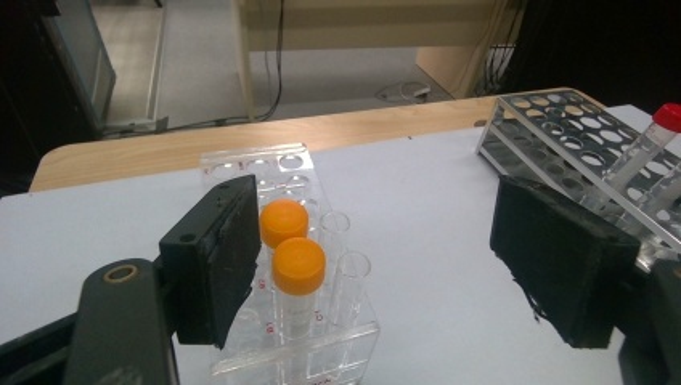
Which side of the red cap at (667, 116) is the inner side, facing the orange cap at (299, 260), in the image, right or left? Left.
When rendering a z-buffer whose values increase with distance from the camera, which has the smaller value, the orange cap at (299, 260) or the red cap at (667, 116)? The orange cap.
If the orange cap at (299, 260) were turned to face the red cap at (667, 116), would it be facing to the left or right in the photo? Right.
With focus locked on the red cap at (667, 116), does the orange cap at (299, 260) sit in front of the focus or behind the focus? In front of the focus.
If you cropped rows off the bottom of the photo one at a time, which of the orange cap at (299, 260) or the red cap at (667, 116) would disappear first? The orange cap.
